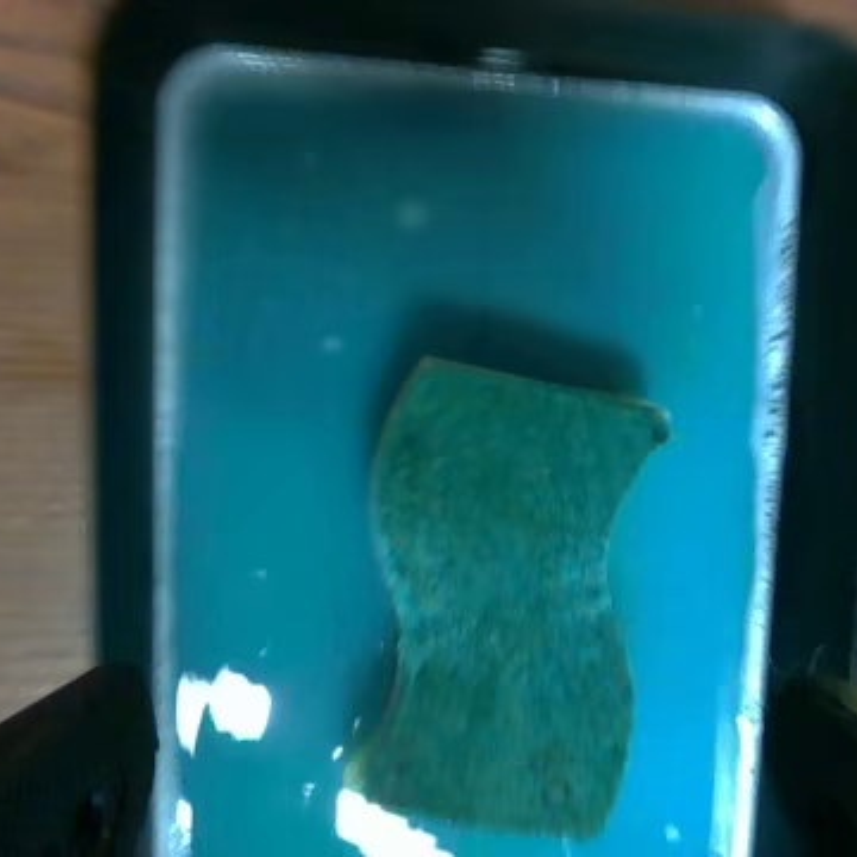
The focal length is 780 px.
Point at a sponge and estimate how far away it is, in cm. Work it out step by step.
Pixel: (515, 584)
Edge pixels: (387, 585), (618, 614)
Span in pixels = √((618 - 387)² + (614 - 585)²) = 233 px
Physical span ≈ 6.1 cm
Distance from the camera = focal length · physical span / span in pixels = 780 · 6.1 / 233 = 20.4 cm
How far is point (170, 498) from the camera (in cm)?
20.0
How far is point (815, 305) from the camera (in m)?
0.21
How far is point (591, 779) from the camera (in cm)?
19.8
